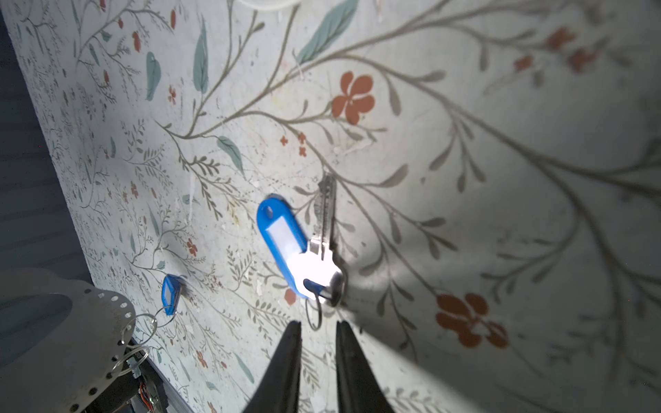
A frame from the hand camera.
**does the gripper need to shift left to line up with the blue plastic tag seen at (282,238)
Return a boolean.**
True

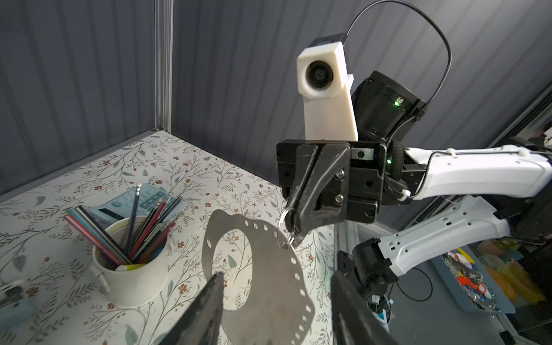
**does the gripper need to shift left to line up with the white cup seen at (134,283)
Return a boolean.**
True

